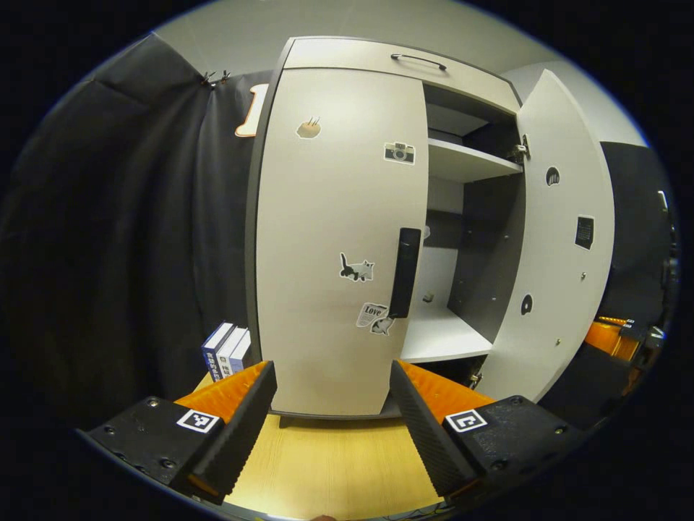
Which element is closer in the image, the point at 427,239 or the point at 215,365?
the point at 215,365

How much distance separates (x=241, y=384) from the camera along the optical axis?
99 millimetres

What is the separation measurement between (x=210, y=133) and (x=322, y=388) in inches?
38.71

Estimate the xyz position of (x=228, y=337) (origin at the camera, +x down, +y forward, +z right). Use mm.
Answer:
(228, 515, -306)

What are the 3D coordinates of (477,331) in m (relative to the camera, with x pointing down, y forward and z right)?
(0.205, 0.502, 0.338)

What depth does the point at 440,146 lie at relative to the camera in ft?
1.127

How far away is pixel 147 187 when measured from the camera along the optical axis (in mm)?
428

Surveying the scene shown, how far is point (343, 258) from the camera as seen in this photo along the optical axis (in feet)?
1.074

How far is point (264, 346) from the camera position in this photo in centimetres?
35.3

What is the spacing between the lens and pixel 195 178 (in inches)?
25.91

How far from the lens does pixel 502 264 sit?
1.448 ft

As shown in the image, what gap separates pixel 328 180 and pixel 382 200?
83 mm

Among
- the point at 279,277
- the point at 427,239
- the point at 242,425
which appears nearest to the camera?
the point at 242,425

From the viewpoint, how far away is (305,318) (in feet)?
1.129

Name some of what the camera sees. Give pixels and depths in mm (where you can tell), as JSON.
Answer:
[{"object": "handle", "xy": [418, 59]}, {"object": "grey shoe cabinet", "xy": [377, 61]}, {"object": "shelves", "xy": [471, 163], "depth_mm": 396}, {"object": "wooden floor", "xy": [334, 463]}]

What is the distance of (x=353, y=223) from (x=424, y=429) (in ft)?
0.943

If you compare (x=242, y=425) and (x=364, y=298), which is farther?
(x=364, y=298)

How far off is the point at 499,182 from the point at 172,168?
0.933m
